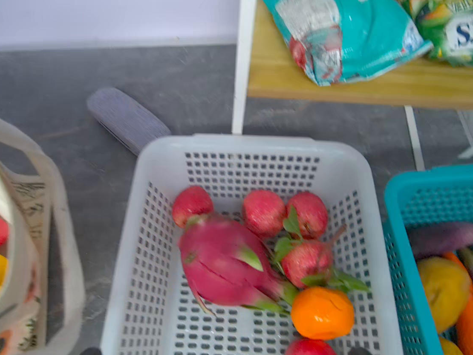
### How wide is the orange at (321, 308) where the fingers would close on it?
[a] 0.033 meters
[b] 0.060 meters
[b]

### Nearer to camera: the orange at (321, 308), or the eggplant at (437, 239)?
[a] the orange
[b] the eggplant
[a]

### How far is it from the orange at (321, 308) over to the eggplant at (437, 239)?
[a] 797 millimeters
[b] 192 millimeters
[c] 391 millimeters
[b]

